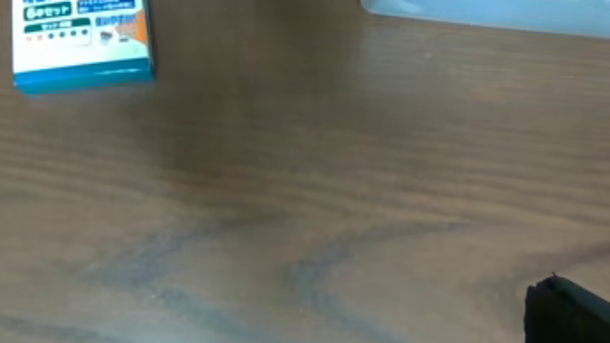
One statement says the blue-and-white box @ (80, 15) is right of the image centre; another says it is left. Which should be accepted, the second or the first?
the second
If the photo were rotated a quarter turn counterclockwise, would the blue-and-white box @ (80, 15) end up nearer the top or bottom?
bottom
